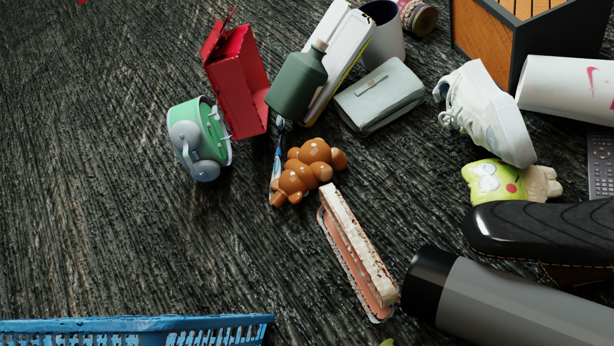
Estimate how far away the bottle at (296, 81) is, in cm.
70.8
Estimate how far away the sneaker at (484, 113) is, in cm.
60.2
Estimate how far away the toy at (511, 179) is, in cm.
55.8
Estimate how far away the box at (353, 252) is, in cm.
55.6
